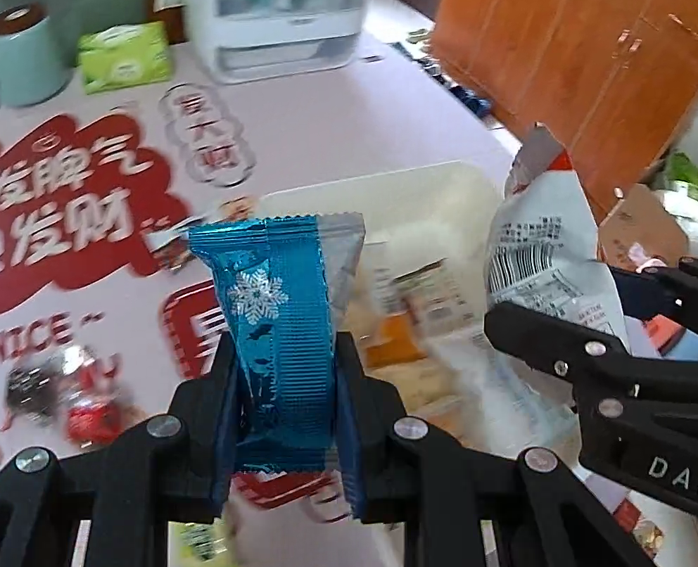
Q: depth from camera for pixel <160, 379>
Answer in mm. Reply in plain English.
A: Somewhere near 321 mm.
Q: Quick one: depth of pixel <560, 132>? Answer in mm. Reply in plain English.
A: The camera is 1664 mm from pixel <560, 132>.
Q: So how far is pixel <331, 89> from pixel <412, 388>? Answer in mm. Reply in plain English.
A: Just about 445 mm.
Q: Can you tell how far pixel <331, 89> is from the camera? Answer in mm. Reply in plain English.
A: Roughly 582 mm.
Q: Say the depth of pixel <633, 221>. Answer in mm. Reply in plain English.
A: Somewhere near 1322 mm.
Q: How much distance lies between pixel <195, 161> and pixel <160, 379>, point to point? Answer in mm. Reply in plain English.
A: 258 mm or so.
